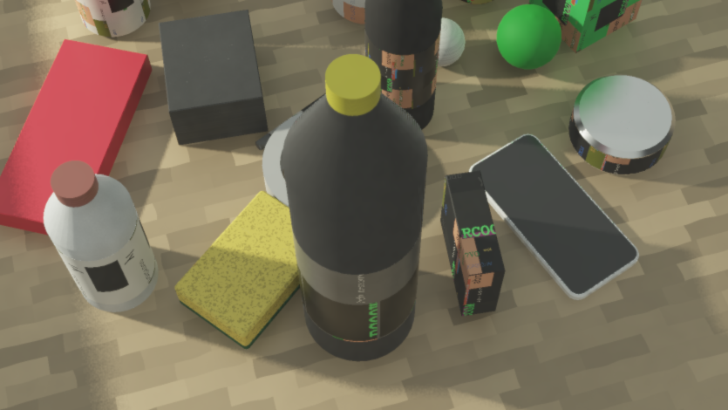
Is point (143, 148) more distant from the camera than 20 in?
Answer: yes
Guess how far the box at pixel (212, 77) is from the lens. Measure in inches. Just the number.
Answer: 35.4
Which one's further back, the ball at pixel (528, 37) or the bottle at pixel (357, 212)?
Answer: ball
